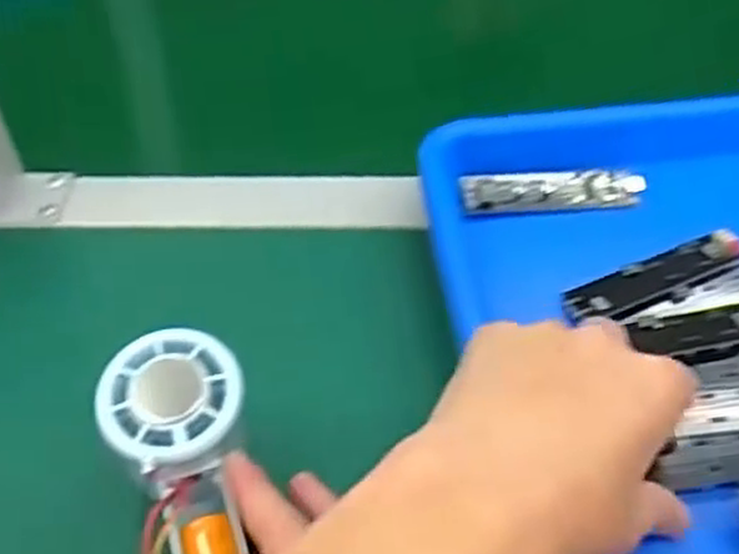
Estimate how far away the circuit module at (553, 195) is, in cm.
44.8
